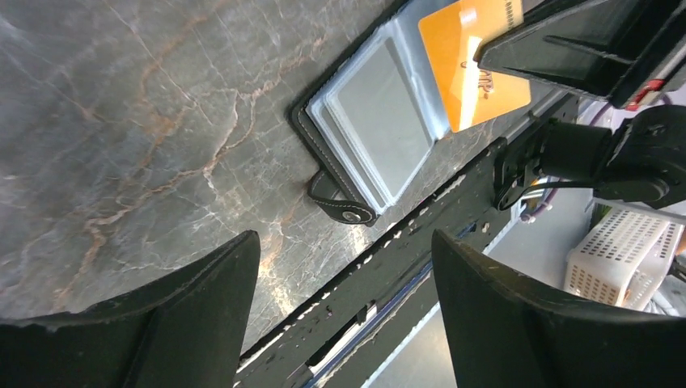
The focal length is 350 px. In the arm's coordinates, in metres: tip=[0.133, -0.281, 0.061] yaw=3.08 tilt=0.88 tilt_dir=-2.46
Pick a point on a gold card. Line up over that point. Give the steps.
Gold card: at (482, 93)
Going straight down, the gripper lands at: (276, 204)
Offset right in the picture ≈ 0.125 m
Offset up in the picture ≈ 0.055 m
Picture right, in the arm's axes = (cos(yaw), sin(yaw)) = (cos(3.08), sin(3.08)) = (-0.998, 0.062)
Picture up, in the arm's axes = (-sin(yaw), cos(yaw)) = (-0.062, -0.998)
Move = offset right × picture right + offset up × picture up = 0.125 × (-0.998, 0.062) + 0.055 × (-0.062, -0.998) = (-0.128, -0.047) m
New position = tip + move = (0.133, -0.281) + (-0.128, -0.047) = (0.005, -0.328) m
Distance to move = √((-0.128)² + (-0.047)²) = 0.136 m
Lined up before moving (within 0.02 m)? 0.136 ≥ 0.02, so no
